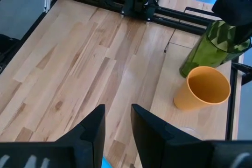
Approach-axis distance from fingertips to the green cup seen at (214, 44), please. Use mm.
261 millimeters more.

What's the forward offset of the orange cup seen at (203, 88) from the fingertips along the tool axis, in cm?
About 25.3 centimeters.

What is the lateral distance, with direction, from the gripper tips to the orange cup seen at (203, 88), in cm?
Should be 23.5 centimeters right.

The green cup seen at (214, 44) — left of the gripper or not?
no

